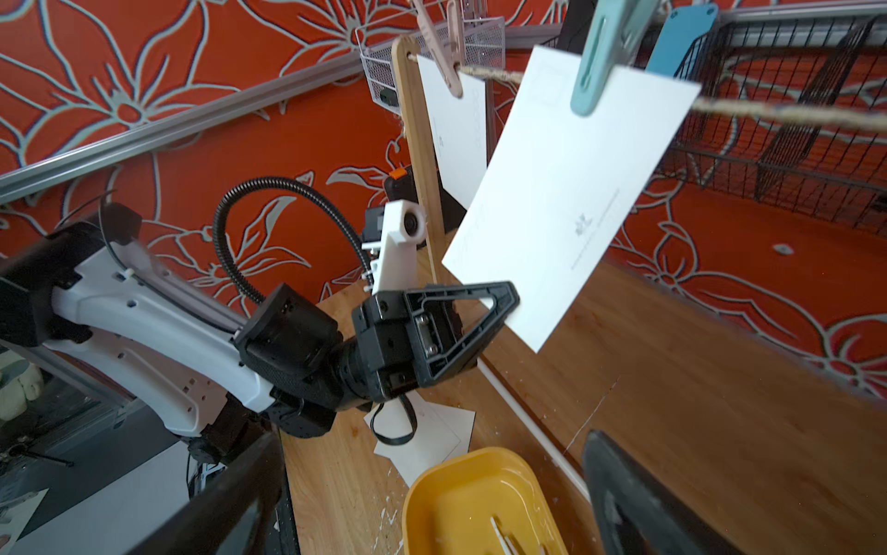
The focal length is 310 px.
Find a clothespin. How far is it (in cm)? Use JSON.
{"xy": [620, 21], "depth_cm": 13.2}
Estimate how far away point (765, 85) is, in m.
0.376
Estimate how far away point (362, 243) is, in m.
0.290
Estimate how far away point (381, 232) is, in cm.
27.3
